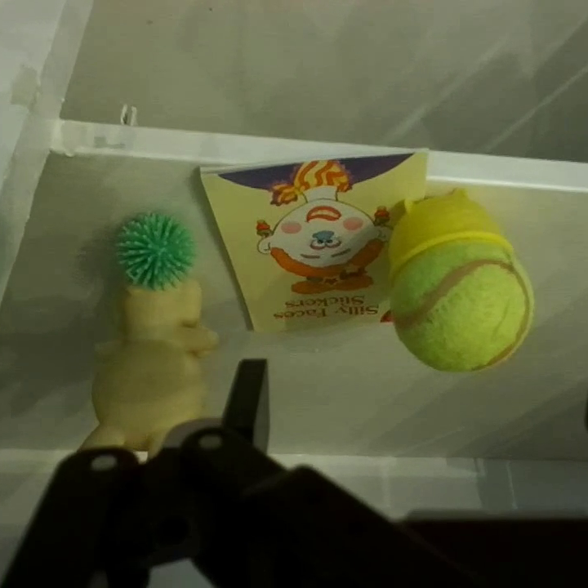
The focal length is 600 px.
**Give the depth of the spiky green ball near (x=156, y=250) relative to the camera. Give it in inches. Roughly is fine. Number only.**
11

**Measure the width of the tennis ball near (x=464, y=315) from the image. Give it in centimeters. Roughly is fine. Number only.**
6

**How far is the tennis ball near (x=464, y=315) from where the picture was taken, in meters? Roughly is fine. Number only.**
0.25

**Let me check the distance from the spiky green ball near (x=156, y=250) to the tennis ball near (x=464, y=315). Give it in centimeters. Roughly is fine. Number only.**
14

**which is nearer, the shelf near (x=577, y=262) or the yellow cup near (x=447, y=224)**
yellow cup

